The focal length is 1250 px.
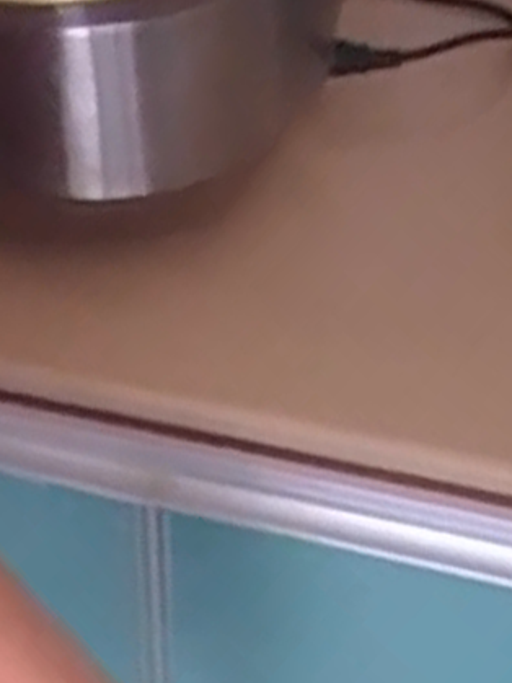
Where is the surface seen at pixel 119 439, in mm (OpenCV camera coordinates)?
(-66, 48, 605)

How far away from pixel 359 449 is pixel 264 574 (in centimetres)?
50.9

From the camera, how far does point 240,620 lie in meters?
1.082

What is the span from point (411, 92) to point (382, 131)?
40mm

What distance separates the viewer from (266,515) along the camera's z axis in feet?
2.074

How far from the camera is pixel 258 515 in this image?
632 mm

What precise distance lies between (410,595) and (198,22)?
52.7 cm

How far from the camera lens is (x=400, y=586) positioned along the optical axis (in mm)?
995

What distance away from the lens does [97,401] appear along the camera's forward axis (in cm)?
59.6

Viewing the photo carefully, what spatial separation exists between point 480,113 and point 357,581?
0.374 metres

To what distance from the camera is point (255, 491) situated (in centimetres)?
61.5

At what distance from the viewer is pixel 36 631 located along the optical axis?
451mm

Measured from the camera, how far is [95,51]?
610 millimetres

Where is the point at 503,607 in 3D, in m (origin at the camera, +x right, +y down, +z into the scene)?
(0.180, 0.196, 0.944)

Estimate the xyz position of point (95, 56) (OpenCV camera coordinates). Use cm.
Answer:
(-7.9, -13.9, 61.4)

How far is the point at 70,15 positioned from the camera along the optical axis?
589 millimetres
